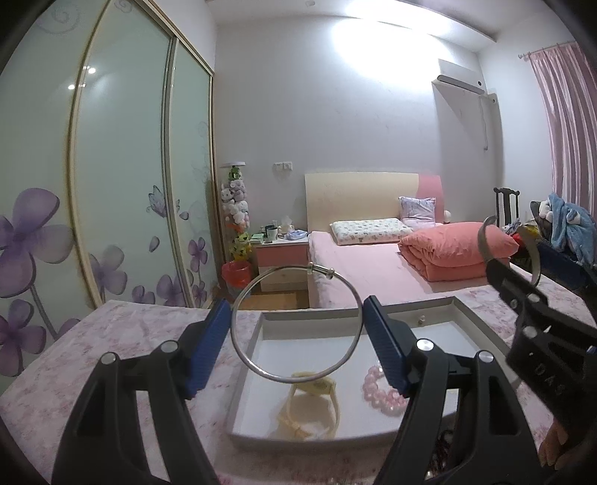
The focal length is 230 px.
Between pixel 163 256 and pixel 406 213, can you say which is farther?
pixel 406 213

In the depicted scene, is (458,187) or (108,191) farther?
(458,187)

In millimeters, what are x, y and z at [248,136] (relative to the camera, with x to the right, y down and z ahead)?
(-486, -1051, 2050)

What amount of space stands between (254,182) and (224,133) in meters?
0.61

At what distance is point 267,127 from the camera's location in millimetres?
2028

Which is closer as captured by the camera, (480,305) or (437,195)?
(480,305)

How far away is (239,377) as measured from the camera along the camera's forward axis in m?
0.21

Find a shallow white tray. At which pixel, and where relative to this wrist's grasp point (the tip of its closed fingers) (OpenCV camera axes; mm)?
(462, 308), offset (268, 70, 160)

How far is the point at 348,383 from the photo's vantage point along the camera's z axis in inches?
8.89

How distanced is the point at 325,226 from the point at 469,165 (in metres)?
1.94

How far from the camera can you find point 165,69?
1.05 metres

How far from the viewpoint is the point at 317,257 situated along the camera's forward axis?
1.58 meters

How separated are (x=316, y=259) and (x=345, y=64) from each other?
2049 millimetres

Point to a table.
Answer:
(75,373)

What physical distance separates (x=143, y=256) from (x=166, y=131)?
82.1cm

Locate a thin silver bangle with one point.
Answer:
[296, 324]

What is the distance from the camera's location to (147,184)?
1.10 metres

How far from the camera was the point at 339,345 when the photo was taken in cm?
29.5

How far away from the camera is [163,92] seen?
1105 millimetres

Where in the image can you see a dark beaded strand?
(444, 440)

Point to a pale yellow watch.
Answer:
[317, 401]

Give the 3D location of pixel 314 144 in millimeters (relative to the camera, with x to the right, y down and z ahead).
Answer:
(160, -952, 2069)
